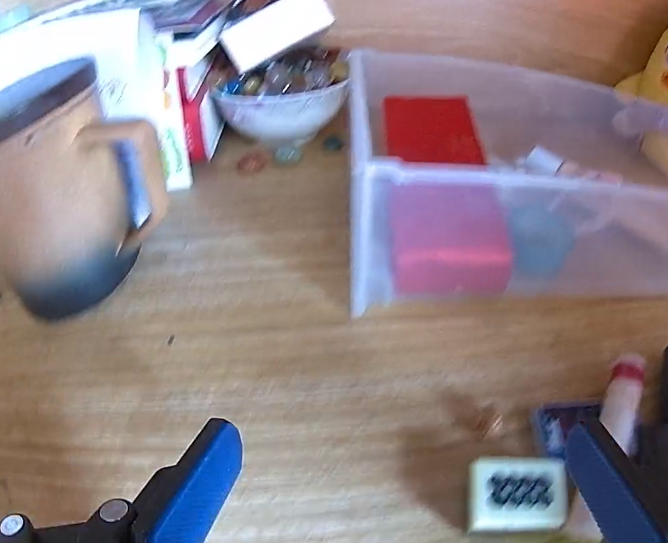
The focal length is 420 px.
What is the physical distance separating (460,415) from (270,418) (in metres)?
0.075

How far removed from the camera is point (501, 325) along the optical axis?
183mm

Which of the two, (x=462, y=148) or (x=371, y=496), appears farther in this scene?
(x=462, y=148)

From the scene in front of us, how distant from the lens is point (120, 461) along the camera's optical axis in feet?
0.462

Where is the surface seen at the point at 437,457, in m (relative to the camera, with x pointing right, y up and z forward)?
(0.037, -0.069, 0.140)

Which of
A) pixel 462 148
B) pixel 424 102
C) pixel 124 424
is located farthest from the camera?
pixel 424 102

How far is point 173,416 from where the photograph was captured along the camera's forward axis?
15.6 cm

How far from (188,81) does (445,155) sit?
16.7 cm

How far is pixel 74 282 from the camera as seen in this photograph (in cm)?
17.9

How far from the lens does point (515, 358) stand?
170 millimetres

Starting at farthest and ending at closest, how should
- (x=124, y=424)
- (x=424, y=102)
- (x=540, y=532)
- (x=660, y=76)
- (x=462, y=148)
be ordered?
(x=660, y=76), (x=424, y=102), (x=462, y=148), (x=124, y=424), (x=540, y=532)

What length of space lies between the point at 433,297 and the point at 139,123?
6.02 inches

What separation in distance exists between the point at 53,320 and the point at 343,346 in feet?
0.531

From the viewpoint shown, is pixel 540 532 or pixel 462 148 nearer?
pixel 540 532

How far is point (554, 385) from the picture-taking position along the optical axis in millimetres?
158

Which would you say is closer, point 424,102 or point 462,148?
point 462,148

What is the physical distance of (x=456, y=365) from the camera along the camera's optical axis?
6.66 inches

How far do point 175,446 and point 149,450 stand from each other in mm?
12

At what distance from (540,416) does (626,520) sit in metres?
0.087

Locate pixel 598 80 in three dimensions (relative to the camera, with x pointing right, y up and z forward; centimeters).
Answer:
(26.4, 20.9, 33.9)

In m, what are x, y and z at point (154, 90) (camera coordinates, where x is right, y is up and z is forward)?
(-0.113, 0.110, 0.221)

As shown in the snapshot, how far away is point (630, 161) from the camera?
0.948 feet

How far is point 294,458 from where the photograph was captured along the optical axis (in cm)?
14.3
